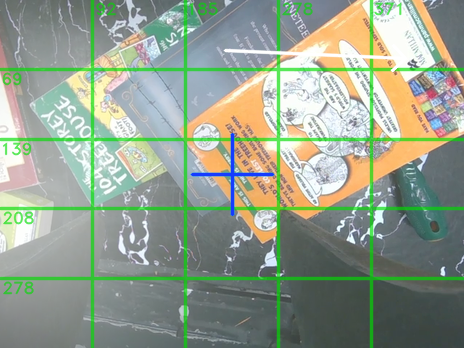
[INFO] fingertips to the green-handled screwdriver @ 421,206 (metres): 0.246
